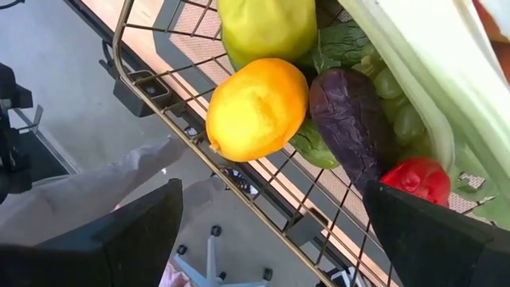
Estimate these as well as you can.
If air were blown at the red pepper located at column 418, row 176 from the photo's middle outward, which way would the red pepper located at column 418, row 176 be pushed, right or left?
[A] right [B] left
[A]
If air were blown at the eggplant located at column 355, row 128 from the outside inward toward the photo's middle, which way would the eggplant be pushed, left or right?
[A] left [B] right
[A]
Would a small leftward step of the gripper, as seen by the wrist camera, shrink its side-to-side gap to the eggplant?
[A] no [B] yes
[A]
